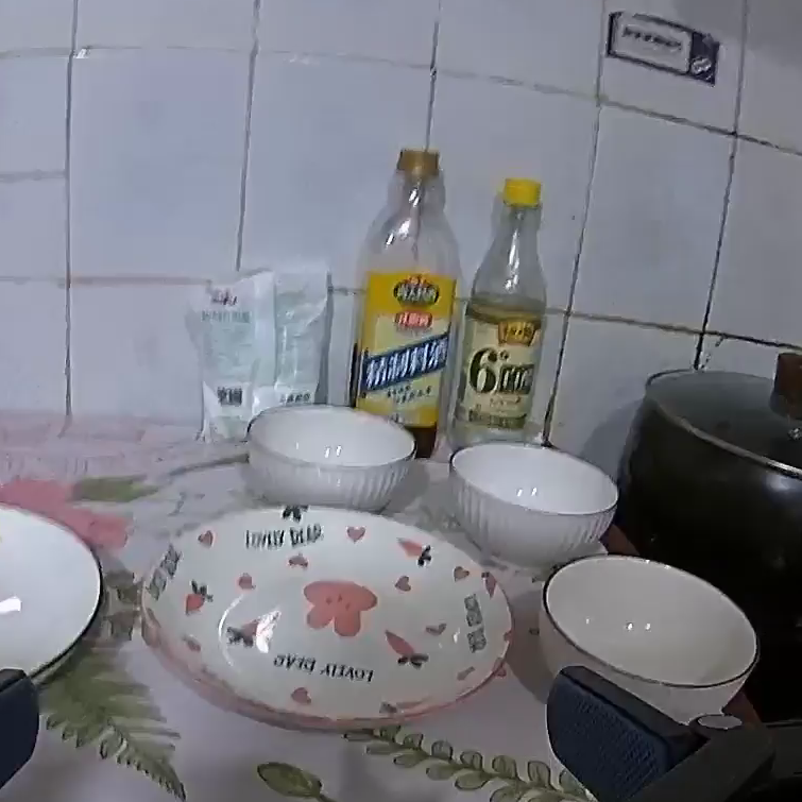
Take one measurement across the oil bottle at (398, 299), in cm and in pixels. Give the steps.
Physical span ~ 7.7 cm
Edge pixels: (362, 296), (454, 306)
Span in the image = sqrt((454 - 362)**2 + (306 - 296)**2) = 93 px
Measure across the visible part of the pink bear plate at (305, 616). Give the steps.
Physical span ~ 19.6 cm
Edge pixels: (143, 601), (509, 634)
Span in the image = sqrt((509 - 143)**2 + (634 - 601)**2) = 367 px
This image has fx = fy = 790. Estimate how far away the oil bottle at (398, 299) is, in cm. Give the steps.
Depth = focal length * physical span / span in the image = 790 * 7.7 / 93 = 65.4 cm
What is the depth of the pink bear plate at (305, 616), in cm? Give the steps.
Depth = focal length * physical span / span in the image = 790 * 19.6 / 367 = 42.2 cm
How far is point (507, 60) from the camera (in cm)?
59.1
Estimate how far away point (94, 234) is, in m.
0.648
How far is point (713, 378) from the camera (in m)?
0.609
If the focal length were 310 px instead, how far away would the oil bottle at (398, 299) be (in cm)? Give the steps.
Depth = focal length * physical span / span in the image = 310 * 7.7 / 93 = 25.7 cm
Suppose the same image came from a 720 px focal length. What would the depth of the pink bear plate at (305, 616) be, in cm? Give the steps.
Depth = focal length * physical span / span in the image = 720 * 19.6 / 367 = 38.5 cm
